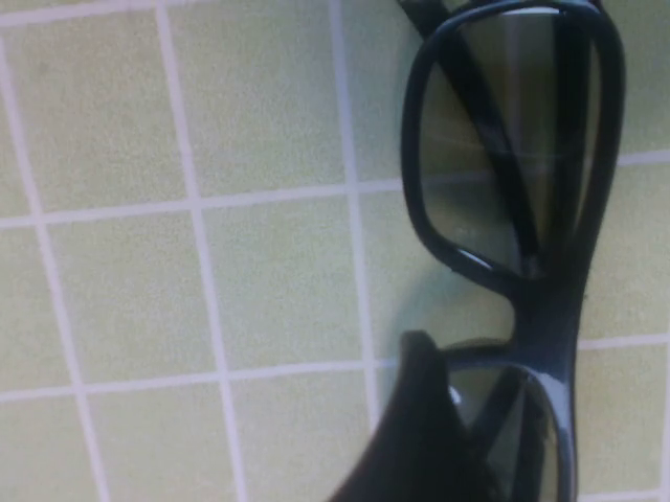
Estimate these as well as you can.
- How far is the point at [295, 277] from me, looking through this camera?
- roughly 17.8 centimetres
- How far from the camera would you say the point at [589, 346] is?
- roughly 10.4 centimetres
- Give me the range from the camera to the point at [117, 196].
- roughly 17.1 centimetres
